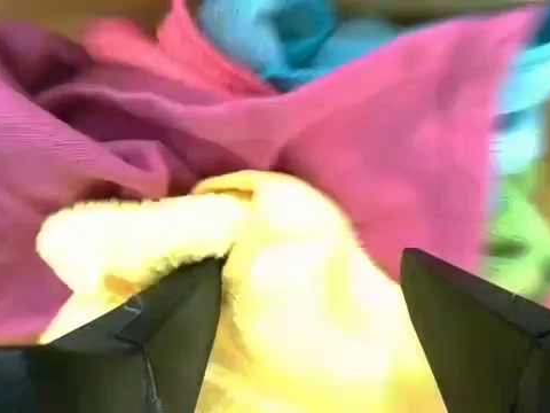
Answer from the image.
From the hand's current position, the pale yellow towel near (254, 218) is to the left.
